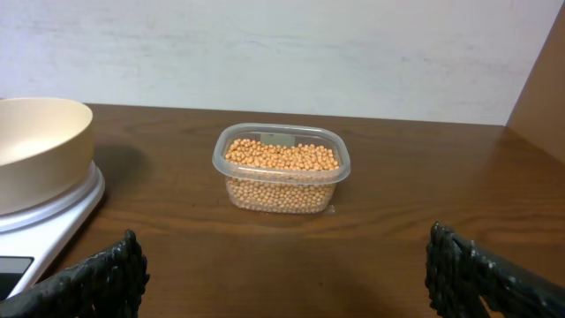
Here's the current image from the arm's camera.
depth from camera for point (15, 152)
Round it.
Answer:
34 cm
From the camera, how far is point (434, 56)? Round it.
Answer:
57 cm
Is it point (136, 228) or point (111, 41) that's closer to the camera?
Answer:
point (136, 228)
How far is point (434, 56) located from point (15, 152)? Round it.
Answer:
69 cm
Which has the larger depth value, point (411, 212) or point (280, 110)?
Answer:
point (280, 110)
How far away does point (520, 41) sit from the point where this was shot? Round it.
Answer:
56 cm
Please estimate how far point (411, 212) lies from point (136, 228). Round it.
Answer:
33 cm
